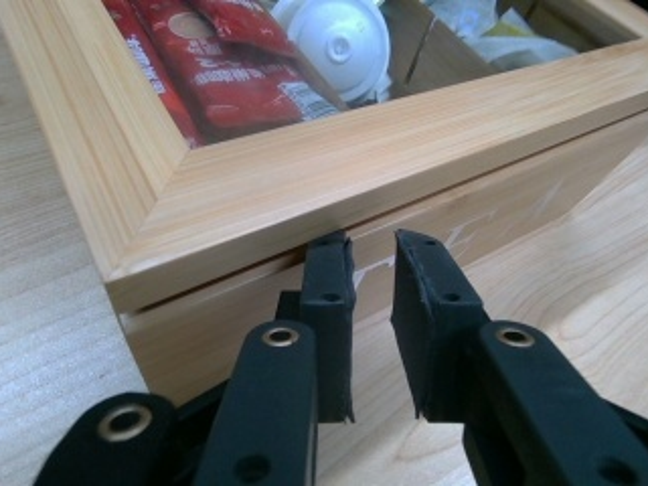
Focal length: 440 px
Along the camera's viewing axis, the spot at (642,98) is 14.7 centimeters out.
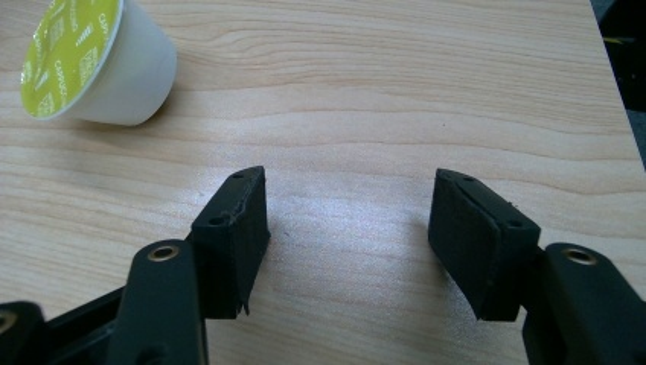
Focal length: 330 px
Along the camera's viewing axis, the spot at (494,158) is 12.4 centimeters out.
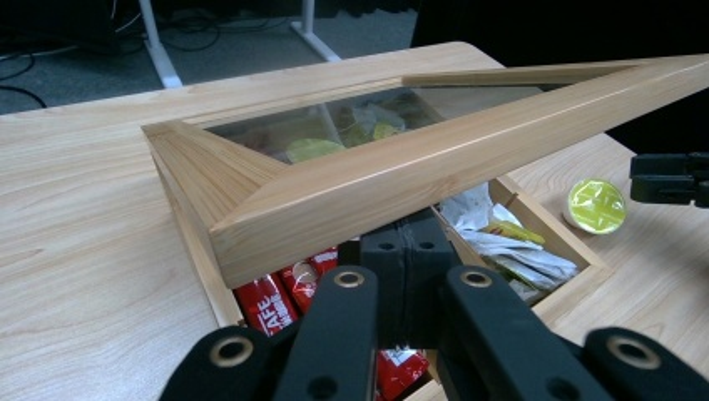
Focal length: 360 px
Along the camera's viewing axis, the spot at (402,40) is 213.0 centimeters out.
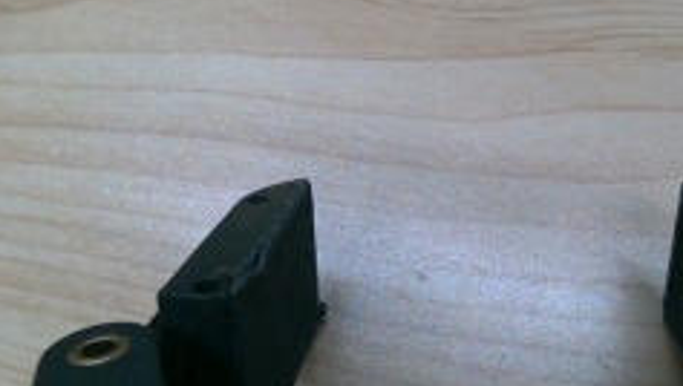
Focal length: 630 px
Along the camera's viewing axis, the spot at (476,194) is 11.6 centimeters out.
